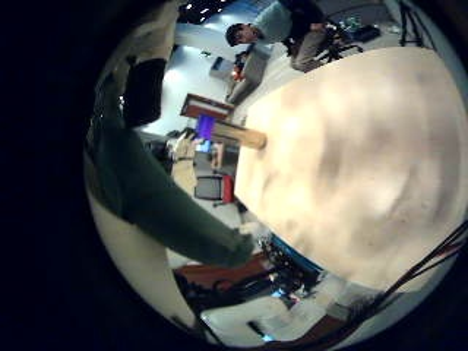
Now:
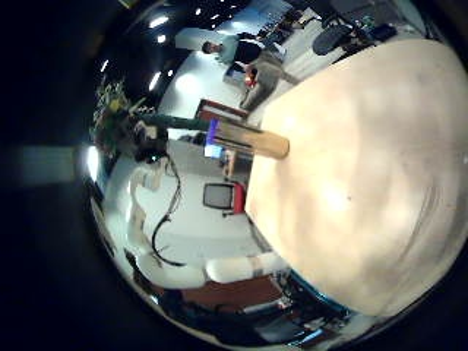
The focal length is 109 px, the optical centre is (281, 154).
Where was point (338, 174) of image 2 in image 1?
[294, 157]
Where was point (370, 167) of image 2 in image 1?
[312, 151]
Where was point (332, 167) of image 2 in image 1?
[291, 152]
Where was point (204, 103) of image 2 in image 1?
[190, 97]
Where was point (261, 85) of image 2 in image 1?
[247, 80]
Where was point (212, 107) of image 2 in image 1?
[199, 101]
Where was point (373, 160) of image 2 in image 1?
[314, 147]
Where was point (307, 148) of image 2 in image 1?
[278, 140]
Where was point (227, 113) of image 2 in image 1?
[213, 107]
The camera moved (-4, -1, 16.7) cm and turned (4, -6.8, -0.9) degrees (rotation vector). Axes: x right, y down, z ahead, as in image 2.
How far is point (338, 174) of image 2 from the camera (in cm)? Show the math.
Same point in image 1: (294, 157)
Lens distortion: too large to triangulate
Estimated depth: about 25.5 cm
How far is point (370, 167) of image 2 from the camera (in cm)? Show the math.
Same point in image 1: (312, 151)
Lens distortion: too large to triangulate
Estimated depth: about 19.4 cm
